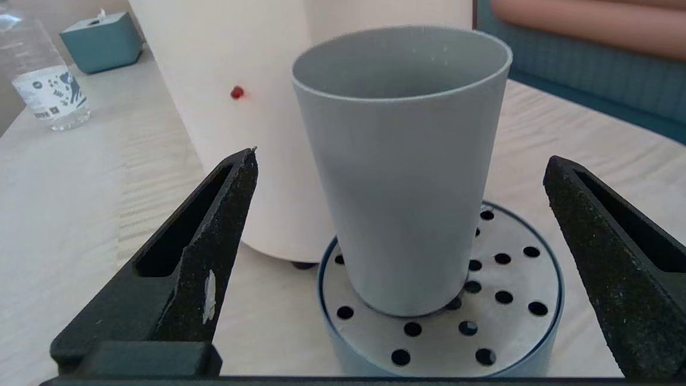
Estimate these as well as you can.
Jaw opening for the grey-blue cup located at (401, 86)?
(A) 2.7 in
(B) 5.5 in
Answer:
A
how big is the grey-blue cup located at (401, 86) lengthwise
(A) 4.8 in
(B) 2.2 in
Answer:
A
